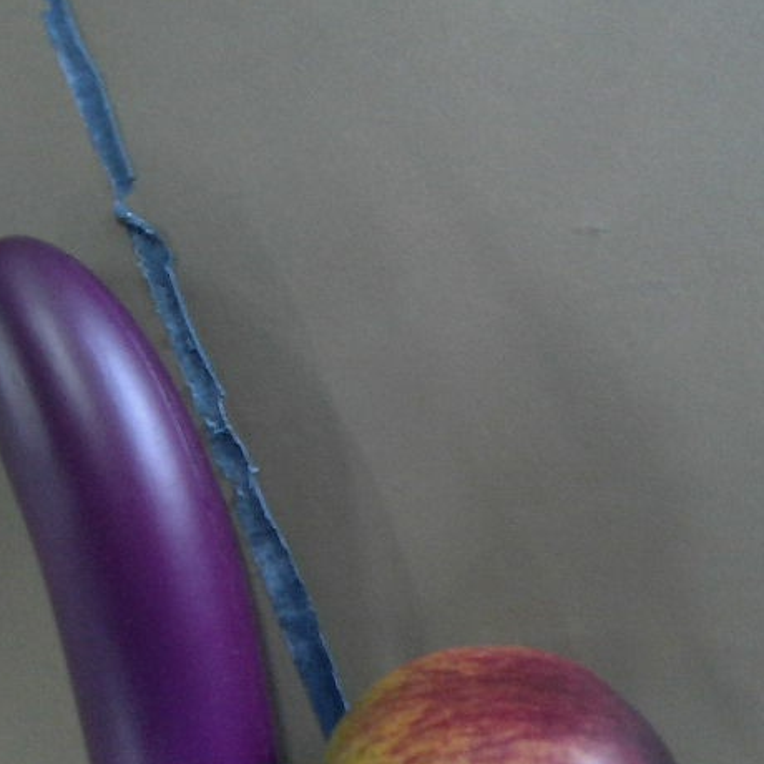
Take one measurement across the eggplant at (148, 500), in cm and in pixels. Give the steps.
Physical size ≈ 4.2 cm
Edges: (31, 536), (215, 480)
Apparent size = √((215 - 31)² + (536 - 480)²) = 192 px
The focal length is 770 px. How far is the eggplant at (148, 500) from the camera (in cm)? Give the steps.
Distance from the camera = focal length · physical size / apparent size = 770 · 4.2 / 192 = 16.8 cm
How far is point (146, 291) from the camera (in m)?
0.21
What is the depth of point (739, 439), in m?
0.19
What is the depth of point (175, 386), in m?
0.19
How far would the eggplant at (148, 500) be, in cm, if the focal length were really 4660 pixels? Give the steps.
Distance from the camera = focal length · physical size / apparent size = 4660 · 4.2 / 192 = 101.9 cm
